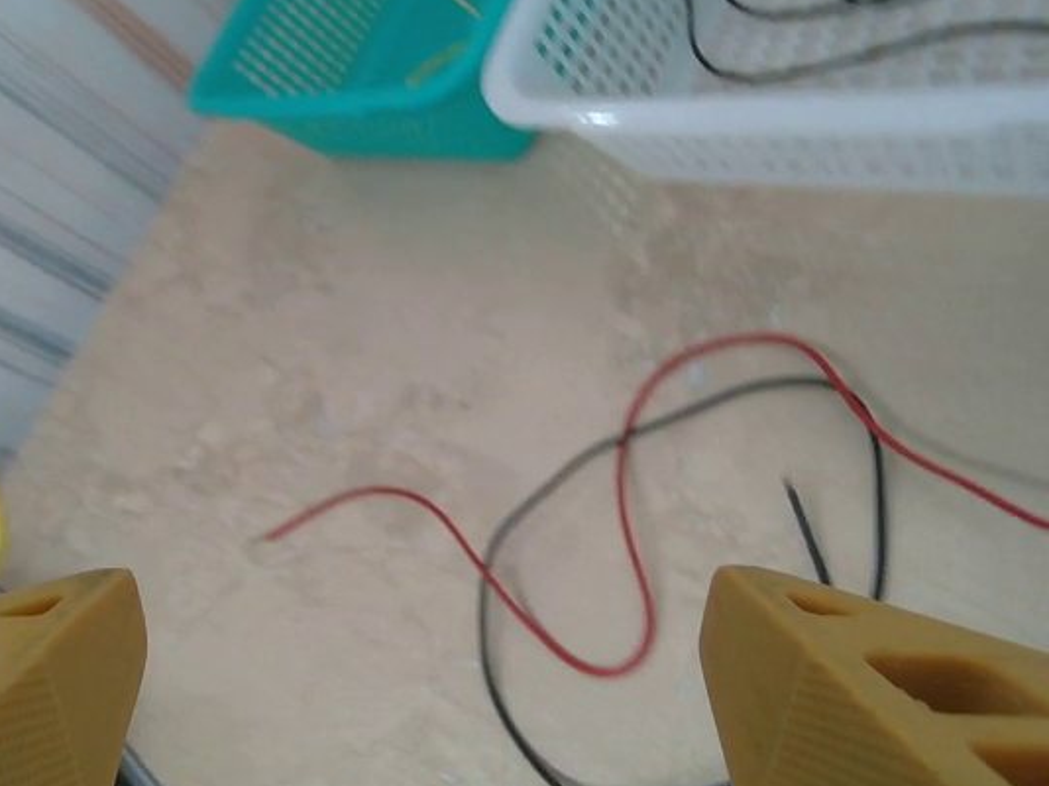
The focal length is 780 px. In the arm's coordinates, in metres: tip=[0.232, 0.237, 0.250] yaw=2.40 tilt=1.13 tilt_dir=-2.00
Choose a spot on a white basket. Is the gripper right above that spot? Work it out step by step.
White basket: at (592, 57)
Where the gripper would land: (809, 742)
Gap right in the image ≈ -0.015 m
Gap up in the image ≈ 0.302 m
Image right, in the arm's axes = (cos(yaw), sin(yaw)) = (cos(2.40), sin(2.40)) = (-0.737, 0.675)
Image up, in the arm's axes = (-sin(yaw), cos(yaw)) = (-0.675, -0.737)
Move = gap right × image right + gap up × image up = -0.015 × (-0.737, 0.675) + 0.302 × (-0.675, -0.737) = (-0.193, -0.233) m
Goal = tip + move = (0.232, 0.237) + (-0.193, -0.233) = (0.039, 0.004) m
Length of the move = √((-0.193)² + (-0.233)²) = 0.303 m
Lined up (within 0.02 m)? 0.303 ≥ 0.02, so no
